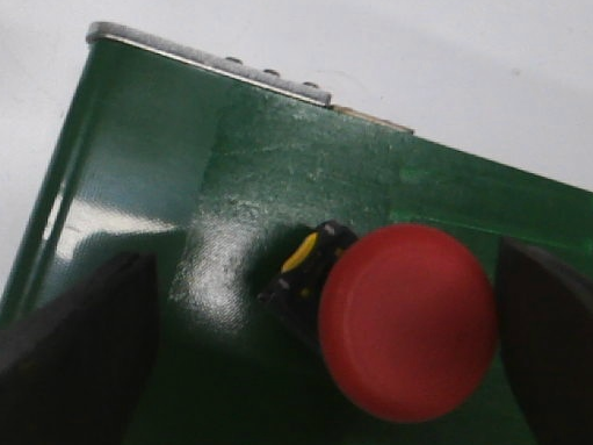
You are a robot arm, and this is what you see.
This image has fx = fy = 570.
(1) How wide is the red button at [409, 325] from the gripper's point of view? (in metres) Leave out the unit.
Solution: 0.037
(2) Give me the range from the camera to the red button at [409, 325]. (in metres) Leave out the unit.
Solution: 0.116
